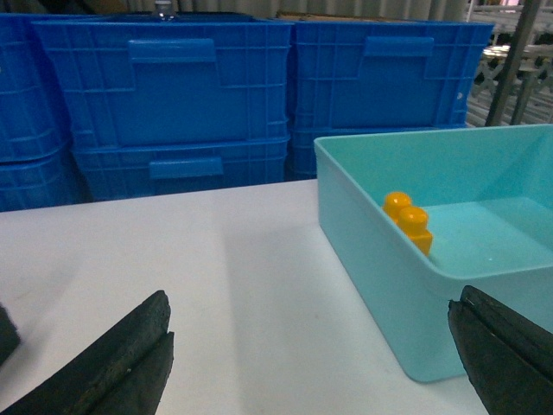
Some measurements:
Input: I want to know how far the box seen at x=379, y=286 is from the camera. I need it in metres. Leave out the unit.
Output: 0.265
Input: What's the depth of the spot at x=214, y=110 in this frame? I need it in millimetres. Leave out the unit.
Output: 489
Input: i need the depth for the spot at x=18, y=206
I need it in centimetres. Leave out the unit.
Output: 45.9
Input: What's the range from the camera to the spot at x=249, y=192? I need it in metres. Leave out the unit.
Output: 0.487
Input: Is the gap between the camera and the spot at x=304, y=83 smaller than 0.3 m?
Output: no
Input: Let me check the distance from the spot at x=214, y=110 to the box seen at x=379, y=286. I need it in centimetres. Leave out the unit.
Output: 34.7
